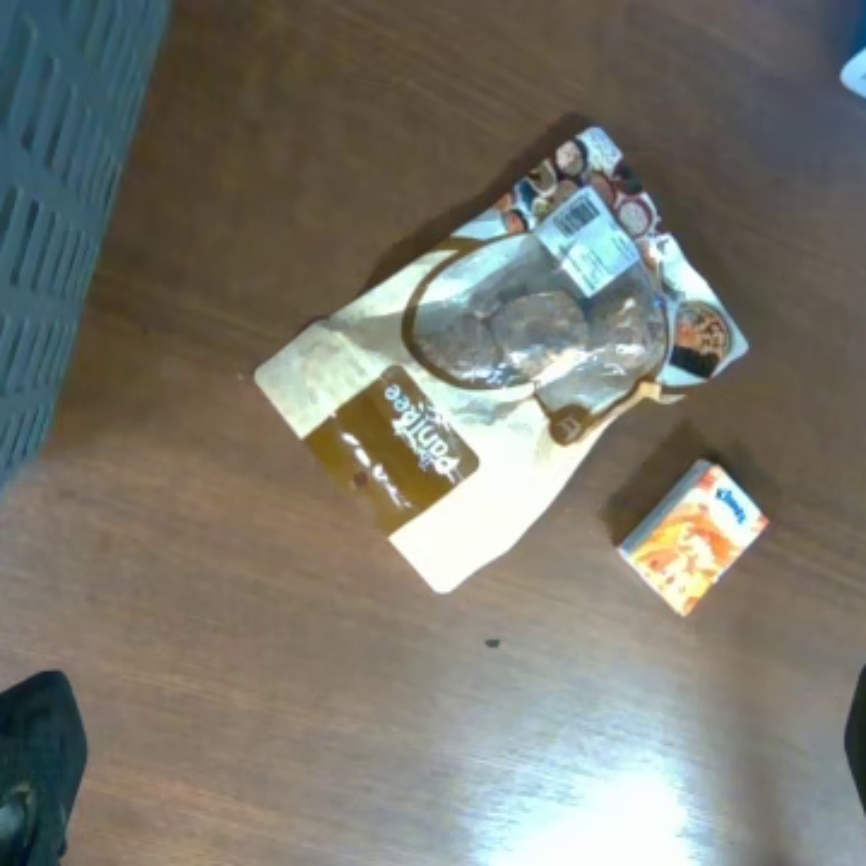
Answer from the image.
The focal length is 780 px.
Relative to the jaws, the side-to-side position of the packet at pixel (451, 393) is 12 mm left.
The remaining forward travel before the fingers are even with the packet at pixel (451, 393) is 305 mm.
